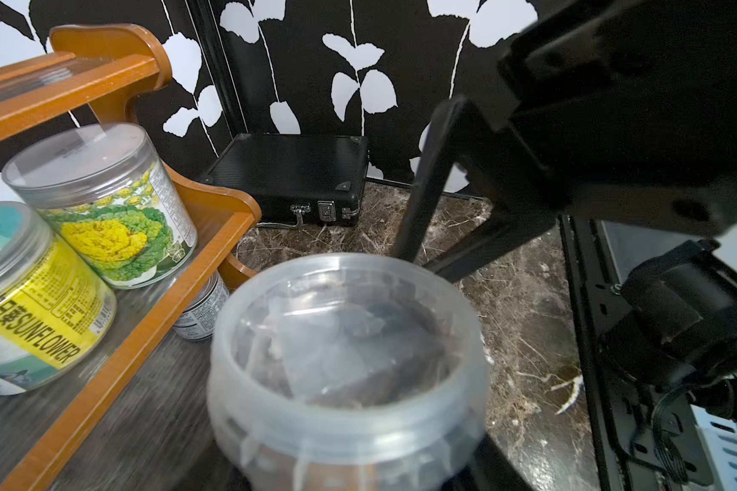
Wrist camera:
the can near (195, 323) depth estimate (mm)	326
the can near (195, 323) lateral offset (mm; use signs: + is right)	-181
